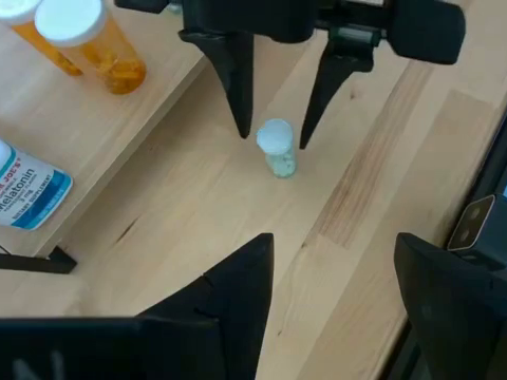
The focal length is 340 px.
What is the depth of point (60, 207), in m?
0.251
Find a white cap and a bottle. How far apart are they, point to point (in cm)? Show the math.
White cap: pixel (70, 19), depth ≈ 22.1 cm
Bottle: pixel (16, 188), depth ≈ 21.4 cm
Difference in the image plane ≈ 11.5 cm
Depth difference = 22.1 - 21.4 = 0.7 cm
Total distance = √(difference in the image plane² + depth difference²) = √(11.5² + 0.7²) = 11.5 cm
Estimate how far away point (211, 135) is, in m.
0.315
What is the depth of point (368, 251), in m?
0.278
